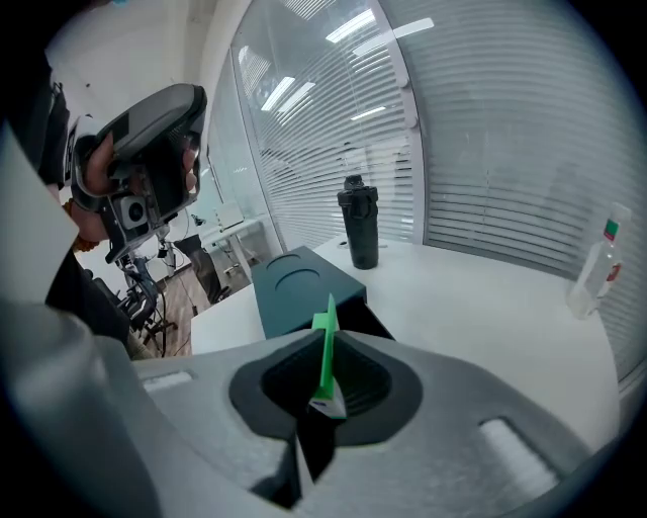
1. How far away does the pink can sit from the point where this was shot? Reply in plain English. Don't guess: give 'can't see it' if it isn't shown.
can't see it
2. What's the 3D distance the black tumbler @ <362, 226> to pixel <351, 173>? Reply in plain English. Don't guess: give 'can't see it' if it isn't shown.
The Euclidean distance from the black tumbler @ <362, 226> to pixel <351, 173> measures 30.5 centimeters.
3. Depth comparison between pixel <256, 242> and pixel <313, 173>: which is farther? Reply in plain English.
Checking pixel <256, 242> against pixel <313, 173>, the farther from the camera turns out to be pixel <256, 242>.
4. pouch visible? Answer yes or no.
No.
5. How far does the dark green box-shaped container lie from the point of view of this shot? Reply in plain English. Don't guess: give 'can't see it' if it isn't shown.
The distance between the lens and the dark green box-shaped container is 24.8 centimeters.
